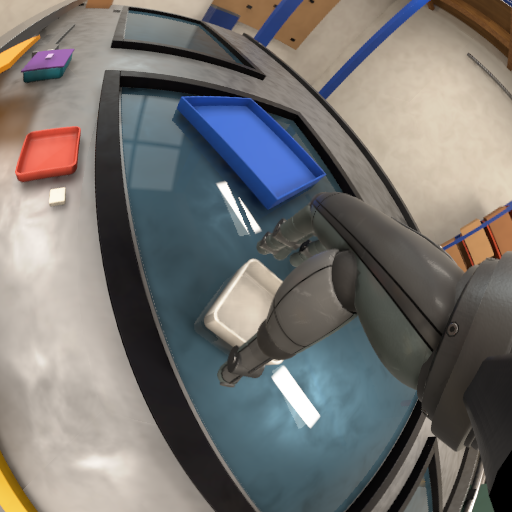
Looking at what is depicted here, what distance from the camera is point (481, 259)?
2.242 meters

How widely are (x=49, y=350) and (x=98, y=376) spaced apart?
5.5 centimetres

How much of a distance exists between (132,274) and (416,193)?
5.389 m

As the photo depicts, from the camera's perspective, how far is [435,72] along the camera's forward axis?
2675mm

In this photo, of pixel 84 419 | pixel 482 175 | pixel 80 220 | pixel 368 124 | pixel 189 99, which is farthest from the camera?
pixel 368 124

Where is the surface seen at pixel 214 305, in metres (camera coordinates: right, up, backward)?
(-0.042, -0.051, -0.226)

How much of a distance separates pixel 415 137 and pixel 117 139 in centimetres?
555.2

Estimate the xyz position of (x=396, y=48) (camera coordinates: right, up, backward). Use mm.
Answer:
(3392, 5010, -3079)

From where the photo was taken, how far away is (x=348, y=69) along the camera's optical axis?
2.883 metres

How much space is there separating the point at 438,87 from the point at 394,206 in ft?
16.903

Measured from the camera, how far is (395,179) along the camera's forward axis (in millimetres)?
4275

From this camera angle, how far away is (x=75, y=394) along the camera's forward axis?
0.132 metres

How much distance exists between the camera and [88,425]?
12.5cm

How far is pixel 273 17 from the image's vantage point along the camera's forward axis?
1743 millimetres

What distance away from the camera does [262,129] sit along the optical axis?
0.481m

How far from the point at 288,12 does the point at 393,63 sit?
361.1 cm

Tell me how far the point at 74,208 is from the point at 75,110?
222 millimetres

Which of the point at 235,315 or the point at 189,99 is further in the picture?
the point at 189,99

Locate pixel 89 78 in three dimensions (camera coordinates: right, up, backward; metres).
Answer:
(-0.357, 0.381, -0.287)

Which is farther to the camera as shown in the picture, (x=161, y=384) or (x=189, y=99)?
(x=189, y=99)

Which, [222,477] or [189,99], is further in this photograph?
[189,99]

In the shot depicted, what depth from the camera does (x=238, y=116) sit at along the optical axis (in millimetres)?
455

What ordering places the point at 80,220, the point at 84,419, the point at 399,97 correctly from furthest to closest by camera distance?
1. the point at 399,97
2. the point at 80,220
3. the point at 84,419
